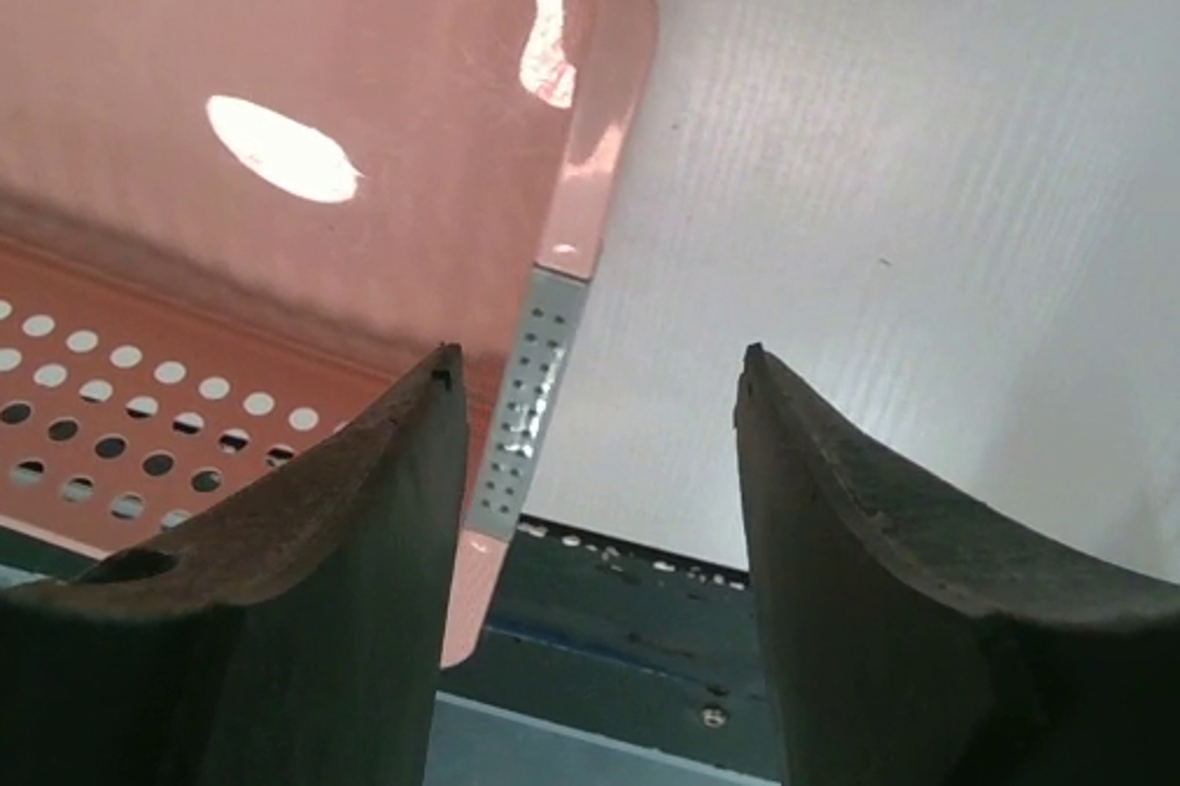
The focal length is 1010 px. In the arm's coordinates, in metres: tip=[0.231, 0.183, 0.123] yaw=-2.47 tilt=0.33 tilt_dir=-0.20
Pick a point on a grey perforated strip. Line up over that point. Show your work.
Grey perforated strip: at (525, 393)
Spot straight below the gripper: (707, 40)
Offset right in the image ≈ -0.023 m
Offset up in the image ≈ -0.042 m
Image right, in the arm's axes = (cos(yaw), sin(yaw)) = (cos(-2.47), sin(-2.47)) = (-0.783, -0.622)
Image up, in the arm's axes = (-sin(yaw), cos(yaw)) = (0.622, -0.783)
Move = offset right × image right + offset up × image up = -0.023 × (-0.783, -0.622) + (-0.042) × (0.622, -0.783) = (-0.008, 0.047) m
Target = tip + move = (0.231, 0.183) + (-0.008, 0.047) = (0.223, 0.230) m
Length of the move = √((-0.008)² + 0.047²) = 0.048 m
Lined up before the move (within 0.02 m)? 0.048 ≥ 0.02, so no
